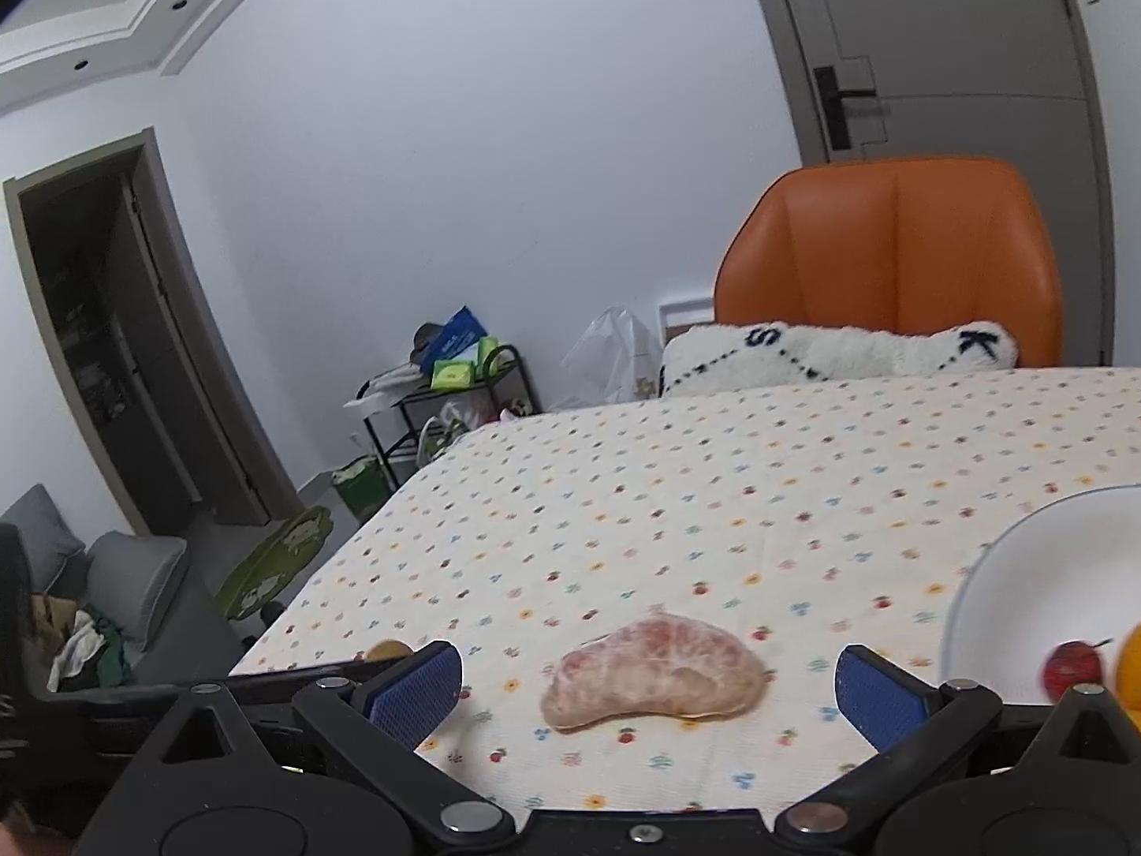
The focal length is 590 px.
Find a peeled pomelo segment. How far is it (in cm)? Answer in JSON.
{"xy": [657, 685], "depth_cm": 22.3}
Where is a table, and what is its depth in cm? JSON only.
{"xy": [787, 491], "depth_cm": 33.9}
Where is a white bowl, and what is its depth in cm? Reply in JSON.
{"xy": [1039, 562], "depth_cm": 19.6}
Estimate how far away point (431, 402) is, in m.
2.041
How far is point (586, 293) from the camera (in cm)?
174.2
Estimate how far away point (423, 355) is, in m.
1.843
